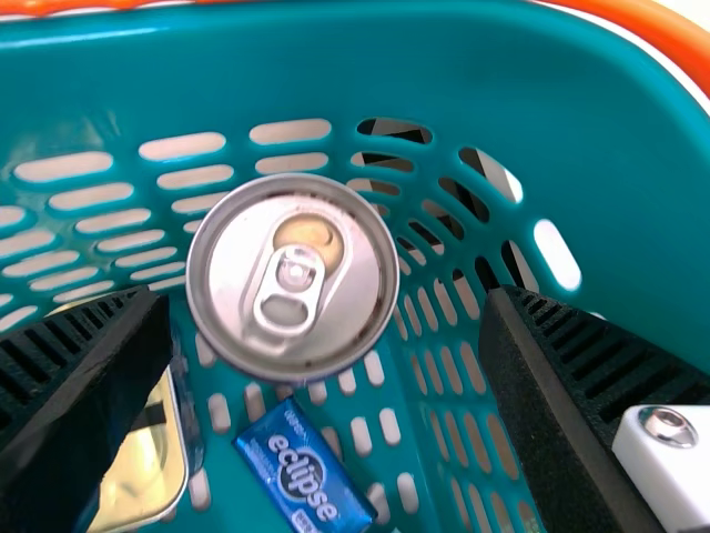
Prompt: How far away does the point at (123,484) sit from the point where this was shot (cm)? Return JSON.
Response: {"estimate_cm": 18.3}

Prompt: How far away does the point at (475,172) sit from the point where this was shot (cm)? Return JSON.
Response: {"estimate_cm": 14.5}

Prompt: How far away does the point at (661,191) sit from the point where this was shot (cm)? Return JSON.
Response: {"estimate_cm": 9.4}

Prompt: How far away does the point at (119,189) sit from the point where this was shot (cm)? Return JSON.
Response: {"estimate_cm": 14.4}

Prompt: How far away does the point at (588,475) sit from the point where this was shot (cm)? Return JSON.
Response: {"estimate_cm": 6.4}

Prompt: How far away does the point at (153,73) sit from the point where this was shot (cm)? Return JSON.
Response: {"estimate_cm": 10.5}

